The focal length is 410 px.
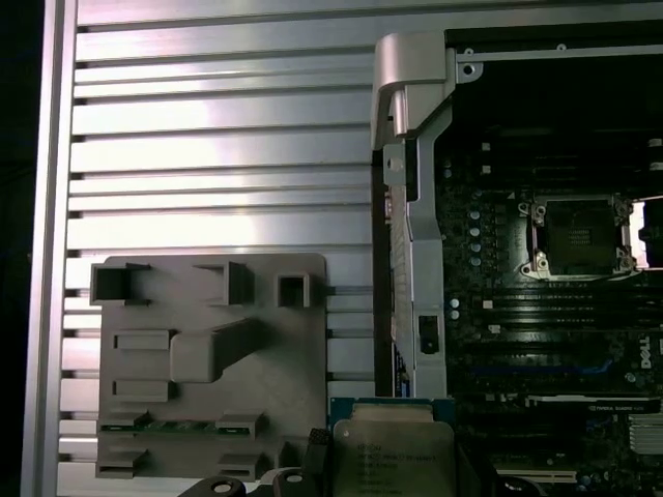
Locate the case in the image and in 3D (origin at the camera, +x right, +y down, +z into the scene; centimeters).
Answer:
(414, 207), at (4.8, -2.7, 23.2)

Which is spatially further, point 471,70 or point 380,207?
point 380,207

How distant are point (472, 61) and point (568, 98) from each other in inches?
3.74

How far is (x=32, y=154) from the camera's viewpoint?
1.329m

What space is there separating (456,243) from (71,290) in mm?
376

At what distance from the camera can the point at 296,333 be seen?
0.378 m

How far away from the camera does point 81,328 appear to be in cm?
40.3

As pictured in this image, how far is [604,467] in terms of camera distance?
1.105 ft

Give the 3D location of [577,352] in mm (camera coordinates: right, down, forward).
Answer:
(207, 82, 341)

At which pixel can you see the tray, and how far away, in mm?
[212, 362], 245 mm

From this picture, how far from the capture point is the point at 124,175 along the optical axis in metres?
0.411

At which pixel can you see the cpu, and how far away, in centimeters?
(393, 447), 13.9 centimeters

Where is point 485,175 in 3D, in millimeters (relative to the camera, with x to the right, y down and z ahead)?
(134, -69, 355)

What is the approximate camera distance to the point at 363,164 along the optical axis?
1.281ft

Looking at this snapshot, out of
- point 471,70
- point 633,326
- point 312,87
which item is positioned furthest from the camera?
point 312,87

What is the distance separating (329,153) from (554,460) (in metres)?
0.331

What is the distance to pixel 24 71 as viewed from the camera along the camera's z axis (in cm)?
135.5

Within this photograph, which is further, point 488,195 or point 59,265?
point 59,265

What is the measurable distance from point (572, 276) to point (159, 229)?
15.04 inches

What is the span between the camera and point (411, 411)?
0.149 meters
